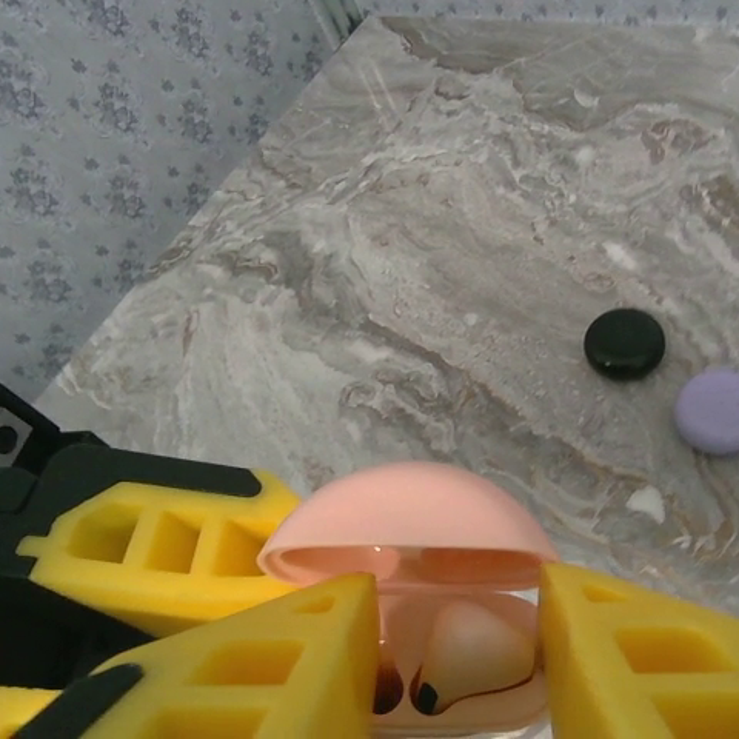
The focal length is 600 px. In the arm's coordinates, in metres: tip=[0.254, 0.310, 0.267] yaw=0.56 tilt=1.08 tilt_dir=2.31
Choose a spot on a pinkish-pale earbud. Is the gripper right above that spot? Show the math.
Pinkish-pale earbud: at (473, 639)
Where the gripper would land: (458, 597)
Offset right in the picture ≈ 0.002 m
Offset up in the picture ≈ -0.007 m
Picture right, in the arm's axes = (cos(yaw), sin(yaw)) = (cos(0.56), sin(0.56)) = (0.847, 0.531)
Picture up, in the arm's axes = (-sin(yaw), cos(yaw)) = (-0.531, 0.847)
Move = offset right * picture right + offset up * picture up = 0.002 * (0.847, 0.531) + (-0.007) * (-0.531, 0.847) = (0.005, -0.005) m
Goal = tip + move = (0.254, 0.310) + (0.005, -0.005) = (0.259, 0.305) m
Distance to move = sqrt(0.005^2 + (-0.005)^2) = 0.007 m
Lined up (within 0.02 m)? 0.007 < 0.02, so yes
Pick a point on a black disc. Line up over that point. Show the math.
Black disc: at (625, 342)
Where the gripper would land: (458, 597)
Offset right in the picture ≈ 0.034 m
Offset up in the picture ≈ 0.195 m
Picture right, in the arm's axes = (cos(yaw), sin(yaw)) = (cos(0.56), sin(0.56)) = (0.847, 0.531)
Picture up, in the arm's axes = (-sin(yaw), cos(yaw)) = (-0.531, 0.847)
Move = offset right * picture right + offset up * picture up = 0.034 * (0.847, 0.531) + 0.195 * (-0.531, 0.847) = (-0.075, 0.183) m
Goal = tip + move = (0.254, 0.310) + (-0.075, 0.183) = (0.179, 0.493) m
Distance to move = sqrt((-0.075)^2 + 0.183^2) = 0.198 m
Lined up to begin with (within 0.02 m)? 0.198 >= 0.02, so no
